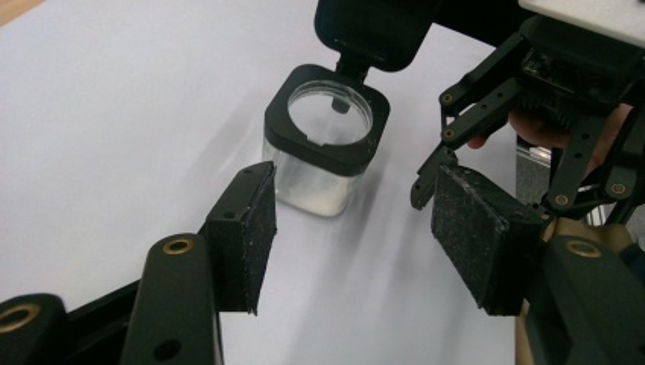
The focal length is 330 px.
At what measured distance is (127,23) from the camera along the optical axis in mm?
332

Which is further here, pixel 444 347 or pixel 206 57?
pixel 206 57

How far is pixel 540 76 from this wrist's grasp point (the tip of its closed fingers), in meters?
0.13

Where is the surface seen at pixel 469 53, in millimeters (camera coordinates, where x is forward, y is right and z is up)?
(423, 189, 166)

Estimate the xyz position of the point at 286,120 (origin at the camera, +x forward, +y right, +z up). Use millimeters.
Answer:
(203, -22, 38)

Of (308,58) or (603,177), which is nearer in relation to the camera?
(603,177)

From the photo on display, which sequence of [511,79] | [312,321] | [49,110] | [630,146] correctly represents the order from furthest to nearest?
1. [49,110]
2. [312,321]
3. [511,79]
4. [630,146]

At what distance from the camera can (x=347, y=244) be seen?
26.0 centimetres

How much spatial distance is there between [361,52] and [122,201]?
0.20 m

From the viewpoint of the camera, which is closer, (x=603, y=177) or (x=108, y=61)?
(x=603, y=177)

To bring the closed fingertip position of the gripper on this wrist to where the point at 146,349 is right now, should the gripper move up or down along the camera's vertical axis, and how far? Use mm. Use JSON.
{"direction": "down", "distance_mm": 22}

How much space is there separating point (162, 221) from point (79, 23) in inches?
9.19

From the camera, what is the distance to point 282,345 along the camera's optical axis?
0.21m

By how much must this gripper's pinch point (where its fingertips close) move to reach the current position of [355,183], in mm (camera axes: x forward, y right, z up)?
(110, 12, 2)

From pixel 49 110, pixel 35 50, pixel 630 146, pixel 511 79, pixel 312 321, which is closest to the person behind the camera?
pixel 630 146

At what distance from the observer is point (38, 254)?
0.693ft

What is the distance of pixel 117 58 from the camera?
1.008 ft

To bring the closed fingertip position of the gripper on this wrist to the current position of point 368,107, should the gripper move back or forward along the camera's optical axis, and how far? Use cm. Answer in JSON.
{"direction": "forward", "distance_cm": 11.4}

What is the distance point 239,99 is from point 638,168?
286 millimetres

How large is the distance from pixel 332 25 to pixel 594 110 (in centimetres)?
15.7

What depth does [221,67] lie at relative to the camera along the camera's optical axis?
327mm

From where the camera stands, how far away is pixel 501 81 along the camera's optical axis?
20.2cm

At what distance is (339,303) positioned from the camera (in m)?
0.23

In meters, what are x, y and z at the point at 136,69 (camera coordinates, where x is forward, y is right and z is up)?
(0.305, -0.173, 0.106)

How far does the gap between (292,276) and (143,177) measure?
137 millimetres

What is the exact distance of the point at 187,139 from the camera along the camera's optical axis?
0.914 feet

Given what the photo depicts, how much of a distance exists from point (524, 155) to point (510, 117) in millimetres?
1292
